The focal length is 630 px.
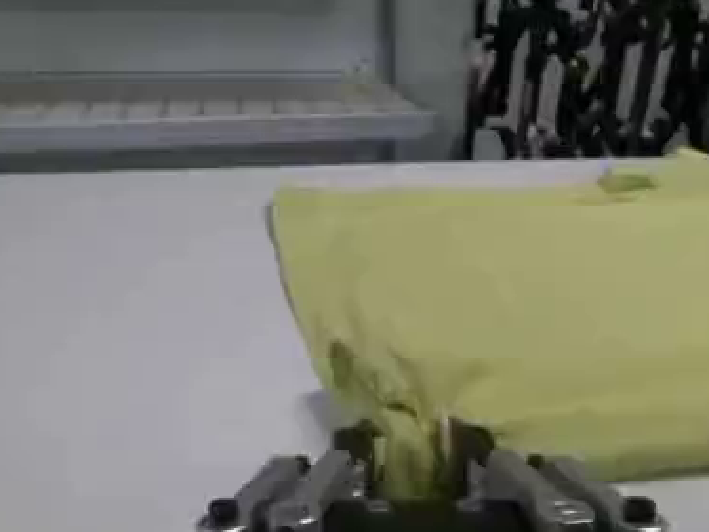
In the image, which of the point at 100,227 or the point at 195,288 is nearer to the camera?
the point at 195,288

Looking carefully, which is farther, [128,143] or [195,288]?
[128,143]

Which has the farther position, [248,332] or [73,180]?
[73,180]

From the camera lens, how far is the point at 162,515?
205mm

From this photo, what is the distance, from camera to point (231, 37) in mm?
1271

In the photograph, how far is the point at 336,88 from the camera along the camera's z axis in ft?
3.923

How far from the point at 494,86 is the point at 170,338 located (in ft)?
3.647

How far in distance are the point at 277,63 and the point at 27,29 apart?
0.462m

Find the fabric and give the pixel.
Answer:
(414, 449)

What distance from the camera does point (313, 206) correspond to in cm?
44.0

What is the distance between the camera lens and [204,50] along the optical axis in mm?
1270

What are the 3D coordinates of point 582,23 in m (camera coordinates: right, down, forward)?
(0.381, -0.404, 1.053)

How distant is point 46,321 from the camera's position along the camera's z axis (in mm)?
311

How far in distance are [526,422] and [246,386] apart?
0.117m

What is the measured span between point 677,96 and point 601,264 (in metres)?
1.201

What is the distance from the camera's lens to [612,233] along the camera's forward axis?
1.357 feet

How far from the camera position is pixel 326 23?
4.248ft

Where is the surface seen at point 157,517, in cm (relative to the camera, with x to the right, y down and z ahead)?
(-6.5, 8.2, 20.4)
